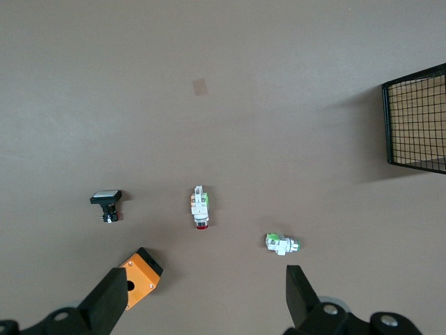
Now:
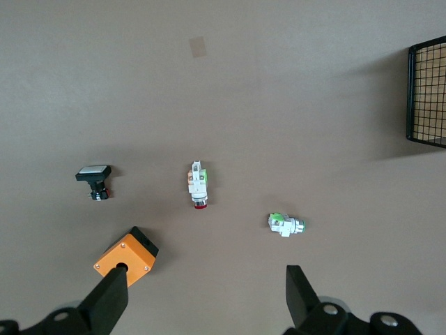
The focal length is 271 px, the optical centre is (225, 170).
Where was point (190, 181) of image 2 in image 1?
[193, 203]
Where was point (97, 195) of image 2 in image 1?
[108, 217]
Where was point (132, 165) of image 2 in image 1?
[141, 190]
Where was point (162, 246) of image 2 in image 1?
[167, 266]
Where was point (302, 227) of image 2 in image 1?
[297, 246]
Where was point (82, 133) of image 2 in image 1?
[97, 162]
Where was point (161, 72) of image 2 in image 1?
[168, 108]
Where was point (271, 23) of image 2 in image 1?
[262, 66]
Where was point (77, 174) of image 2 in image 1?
[91, 198]
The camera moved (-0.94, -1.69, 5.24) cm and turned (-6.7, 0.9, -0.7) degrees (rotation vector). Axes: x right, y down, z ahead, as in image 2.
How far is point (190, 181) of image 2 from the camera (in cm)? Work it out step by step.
In image 1: (193, 203)
Lens distortion: small
Corrected for the turn = (193, 203) rotated by (6.7, -0.9, 0.7) degrees = (189, 171)
Shift in y = 171 - 181 = -10 px
Pixels from centre = 171 - 170 = 1 px
Depth = (focal length * move down - pixels from centre * move ahead) / shift = (271 * (-1.69) - 1 * 5.24) / (-10) = (-457.99 - 5.24) / (-10) = -463.23 / (-10) = 46.3 cm
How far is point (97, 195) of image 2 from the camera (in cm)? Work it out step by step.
In image 1: (108, 217)
Lens distortion: small
Corrected for the turn = (108, 217) rotated by (6.7, -0.9, 0.7) degrees = (104, 184)
Shift in y = 184 - 195 = -11 px
Pixels from centre = 184 - 170 = 14 px
Depth = (focal length * move down - pixels from centre * move ahead) / shift = (271 * (-1.69) - 14 * 5.24) / (-11) = (-457.99 - 73.36) / (-11) = -531.35 / (-11) = 48.3 cm
